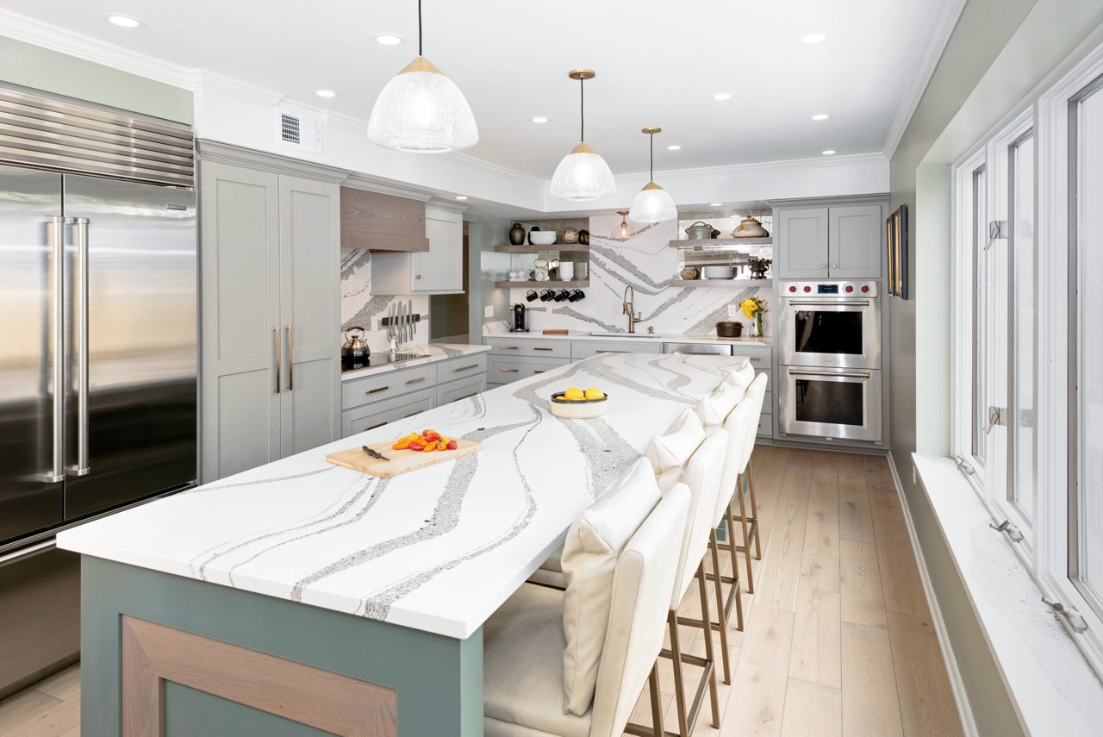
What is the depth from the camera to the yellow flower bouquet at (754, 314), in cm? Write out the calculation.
Edge pixels: (752, 297), (752, 335)
Actual size across the view ≈ 35.5 cm
Size in pixels = 335 − 297 = 38 px
Focal length ≈ 690 px
Distance = focal length × actual size ÷ size in pixels = 690 × 35.5 ÷ 38 = 644.6 cm
